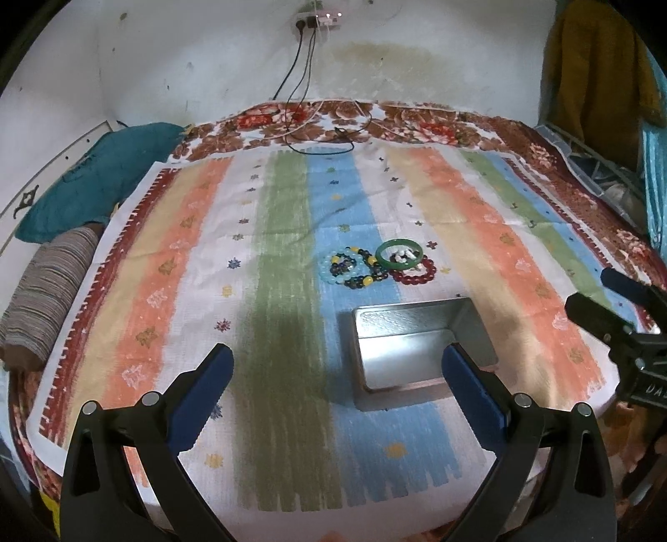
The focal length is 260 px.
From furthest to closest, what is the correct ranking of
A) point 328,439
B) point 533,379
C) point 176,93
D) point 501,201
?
point 176,93, point 501,201, point 533,379, point 328,439

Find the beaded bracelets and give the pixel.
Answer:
[354,271]

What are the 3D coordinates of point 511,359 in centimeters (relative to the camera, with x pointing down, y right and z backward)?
(11.1, 22.9, -27.0)

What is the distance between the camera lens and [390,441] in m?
0.21

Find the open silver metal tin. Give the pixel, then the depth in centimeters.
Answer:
[417,329], 30.3 centimeters

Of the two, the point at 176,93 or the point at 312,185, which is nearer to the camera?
the point at 312,185

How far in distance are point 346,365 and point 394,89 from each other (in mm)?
1041

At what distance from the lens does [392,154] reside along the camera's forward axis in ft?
2.16

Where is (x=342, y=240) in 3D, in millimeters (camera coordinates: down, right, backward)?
(-57, 8, -425)

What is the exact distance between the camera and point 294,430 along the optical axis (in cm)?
22.4

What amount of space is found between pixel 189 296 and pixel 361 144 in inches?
25.11

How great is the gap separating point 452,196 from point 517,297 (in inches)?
11.38

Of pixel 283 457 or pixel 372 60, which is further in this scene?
pixel 372 60

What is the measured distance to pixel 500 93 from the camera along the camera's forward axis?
2.612 ft

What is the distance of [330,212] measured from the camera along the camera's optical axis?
477 millimetres

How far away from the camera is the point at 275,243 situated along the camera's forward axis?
1.369 ft

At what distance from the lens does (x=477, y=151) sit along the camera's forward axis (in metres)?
0.75

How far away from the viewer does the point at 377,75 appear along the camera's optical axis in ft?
2.55

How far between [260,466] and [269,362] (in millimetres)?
121
